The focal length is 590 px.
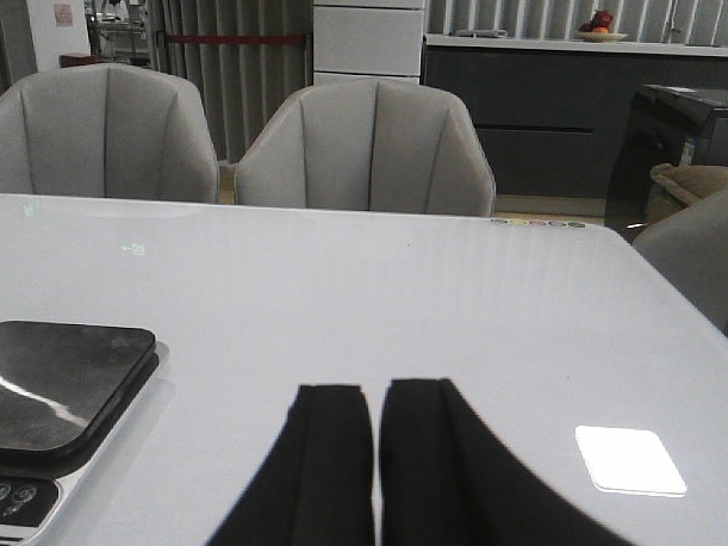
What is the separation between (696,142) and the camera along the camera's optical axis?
63.03 inches

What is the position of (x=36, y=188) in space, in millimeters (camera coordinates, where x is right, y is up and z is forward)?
(-634, 163, 1141)

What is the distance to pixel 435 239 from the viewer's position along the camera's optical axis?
30.95 inches

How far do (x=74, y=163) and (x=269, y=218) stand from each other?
552mm

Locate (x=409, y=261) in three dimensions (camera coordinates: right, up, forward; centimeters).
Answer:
(5.5, 1.4, 70.9)

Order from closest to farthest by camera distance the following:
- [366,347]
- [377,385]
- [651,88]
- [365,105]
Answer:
[377,385] < [366,347] < [365,105] < [651,88]

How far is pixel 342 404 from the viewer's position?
0.363 ft

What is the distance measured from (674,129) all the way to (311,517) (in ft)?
6.38

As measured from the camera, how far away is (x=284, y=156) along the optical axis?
111.3 centimetres

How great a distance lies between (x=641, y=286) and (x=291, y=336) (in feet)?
1.32

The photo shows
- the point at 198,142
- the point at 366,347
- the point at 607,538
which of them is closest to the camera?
the point at 607,538

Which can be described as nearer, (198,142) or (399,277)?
(399,277)

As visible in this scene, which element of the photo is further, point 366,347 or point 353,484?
point 366,347

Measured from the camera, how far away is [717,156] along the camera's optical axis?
1586 millimetres

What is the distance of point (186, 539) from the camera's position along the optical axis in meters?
0.33

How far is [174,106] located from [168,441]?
87.2 cm

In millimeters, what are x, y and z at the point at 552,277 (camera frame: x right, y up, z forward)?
(218, -5, 681)

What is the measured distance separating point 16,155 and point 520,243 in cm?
94.1

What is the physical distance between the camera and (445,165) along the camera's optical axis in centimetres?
108.2

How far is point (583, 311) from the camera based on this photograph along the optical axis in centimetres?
60.3

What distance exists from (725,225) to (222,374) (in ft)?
2.06

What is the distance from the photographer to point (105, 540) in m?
0.32

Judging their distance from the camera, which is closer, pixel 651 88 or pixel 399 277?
pixel 399 277
